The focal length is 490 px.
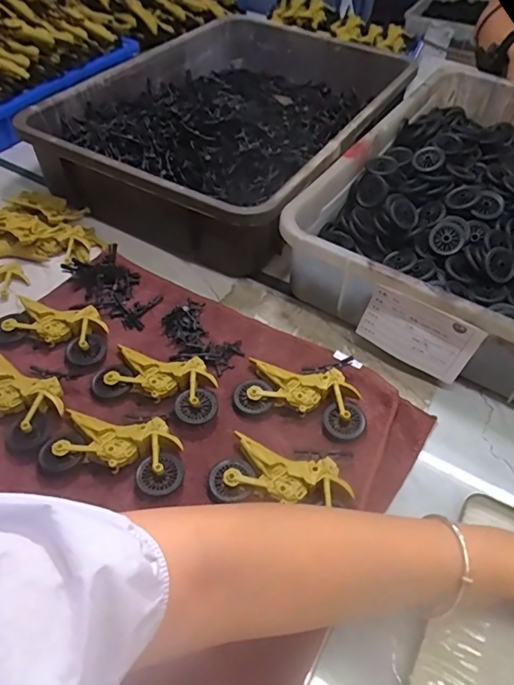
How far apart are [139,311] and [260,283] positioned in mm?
146

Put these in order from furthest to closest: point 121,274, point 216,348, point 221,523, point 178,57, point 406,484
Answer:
point 178,57, point 121,274, point 216,348, point 406,484, point 221,523

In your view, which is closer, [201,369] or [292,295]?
[201,369]

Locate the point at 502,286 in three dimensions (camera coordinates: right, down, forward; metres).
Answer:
(0.253, -0.058, 0.507)

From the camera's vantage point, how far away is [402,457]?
1.404 feet

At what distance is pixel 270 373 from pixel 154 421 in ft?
0.37

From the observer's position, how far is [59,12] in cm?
75.7

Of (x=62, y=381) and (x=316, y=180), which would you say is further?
(x=316, y=180)

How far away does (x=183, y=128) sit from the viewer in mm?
635

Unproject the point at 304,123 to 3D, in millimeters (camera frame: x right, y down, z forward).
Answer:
(73, -334, 750)

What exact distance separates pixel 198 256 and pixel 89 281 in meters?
0.13

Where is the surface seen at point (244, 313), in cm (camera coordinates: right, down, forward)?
(-1.4, -3.2, 54.0)

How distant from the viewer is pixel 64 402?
43.6 centimetres

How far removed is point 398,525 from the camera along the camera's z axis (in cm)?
29.6

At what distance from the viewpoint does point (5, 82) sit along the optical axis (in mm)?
669

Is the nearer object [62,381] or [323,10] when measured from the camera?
[62,381]

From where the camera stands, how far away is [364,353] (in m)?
0.51

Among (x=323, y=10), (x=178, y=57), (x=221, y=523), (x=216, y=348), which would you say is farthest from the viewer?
(x=323, y=10)

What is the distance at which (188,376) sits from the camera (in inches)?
17.45

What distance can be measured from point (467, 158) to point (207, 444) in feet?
1.59

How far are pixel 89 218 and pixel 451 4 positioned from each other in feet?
7.09

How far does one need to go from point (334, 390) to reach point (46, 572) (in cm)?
29.8

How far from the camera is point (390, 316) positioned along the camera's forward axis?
47.1 cm
